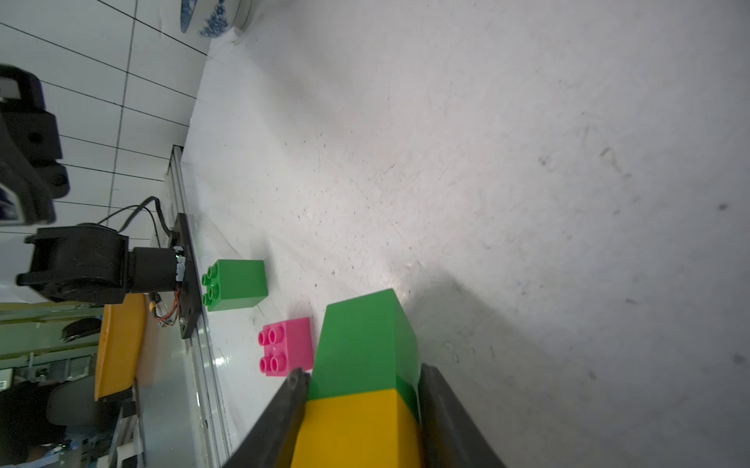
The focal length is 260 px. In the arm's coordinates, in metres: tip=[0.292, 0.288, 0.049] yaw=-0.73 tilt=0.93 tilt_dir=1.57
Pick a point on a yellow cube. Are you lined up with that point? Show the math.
Yellow cube: at (358, 429)
Spot straight below the gripper: (367, 383)
Error right in the picture ≈ 0.014 m, ignoring height (the point only appears left of the landing spot because of the viewpoint)
Error up in the picture ≈ -0.004 m
Picture right, in the arm's axes = (cos(yaw), sin(yaw)) = (cos(-0.73), sin(-0.73)) = (0.745, -0.667)
Picture up, in the arm's axes = (-sin(yaw), cos(yaw)) = (0.667, 0.745)
Move = error right × picture right + error up × picture up = 0.014 × (0.745, -0.667) + (-0.004) × (0.667, 0.745) = (0.008, -0.012) m
New position = tip + move = (0.292, 0.288) + (0.008, -0.012) = (0.300, 0.276) m
Length of the move = √(0.008² + (-0.012)²) = 0.014 m
Lined up (within 0.02 m)? 0.014 < 0.02, so yes
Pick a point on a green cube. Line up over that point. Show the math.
Green cube: at (365, 341)
Spot straight below the gripper: (367, 383)
Error right in the picture ≈ 0.003 m
Error up in the picture ≈ 0.015 m
Picture right, in the arm's axes = (cos(yaw), sin(yaw)) = (cos(-0.73), sin(-0.73)) = (0.745, -0.667)
Picture up, in the arm's axes = (-sin(yaw), cos(yaw)) = (0.667, 0.745)
Move = error right × picture right + error up × picture up = 0.003 × (0.745, -0.667) + 0.015 × (0.667, 0.745) = (0.012, 0.009) m
New position = tip + move = (0.292, 0.288) + (0.012, 0.009) = (0.304, 0.297) m
Length of the move = √(0.012² + 0.009²) = 0.015 m
Lined up already (within 0.02 m)? 0.015 < 0.02, so yes
